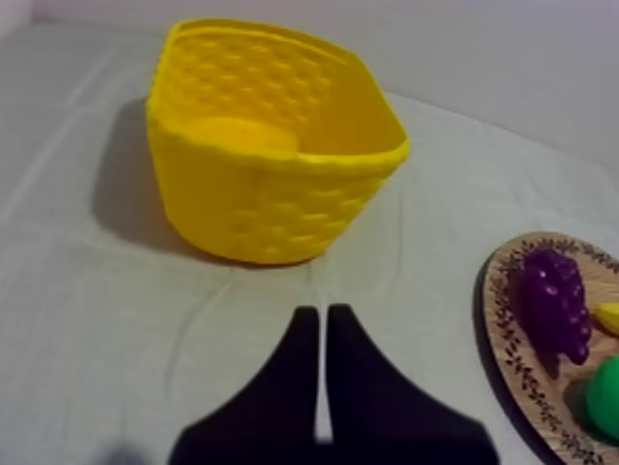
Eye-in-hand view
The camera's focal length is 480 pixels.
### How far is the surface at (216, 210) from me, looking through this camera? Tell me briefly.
Estimated at 328 millimetres.

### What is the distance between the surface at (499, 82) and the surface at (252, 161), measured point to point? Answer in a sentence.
They're about 540 millimetres apart.

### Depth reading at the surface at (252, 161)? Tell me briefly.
About 291 millimetres.

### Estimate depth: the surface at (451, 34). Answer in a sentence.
I'd say 630 millimetres.

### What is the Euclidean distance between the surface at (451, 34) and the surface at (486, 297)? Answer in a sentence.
It comes to 419 millimetres.

